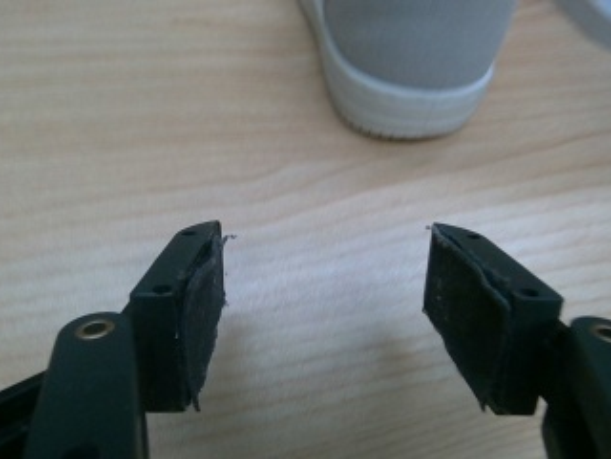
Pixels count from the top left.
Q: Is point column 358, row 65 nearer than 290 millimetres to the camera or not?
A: Yes.
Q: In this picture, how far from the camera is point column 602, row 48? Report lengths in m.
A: 0.200 metres.
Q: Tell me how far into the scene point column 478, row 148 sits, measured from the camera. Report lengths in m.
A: 0.161 metres.
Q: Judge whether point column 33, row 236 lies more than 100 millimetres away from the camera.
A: Yes.
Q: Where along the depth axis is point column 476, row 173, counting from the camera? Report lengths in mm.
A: 154 millimetres.
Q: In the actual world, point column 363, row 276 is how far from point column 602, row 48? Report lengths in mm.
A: 172 millimetres.
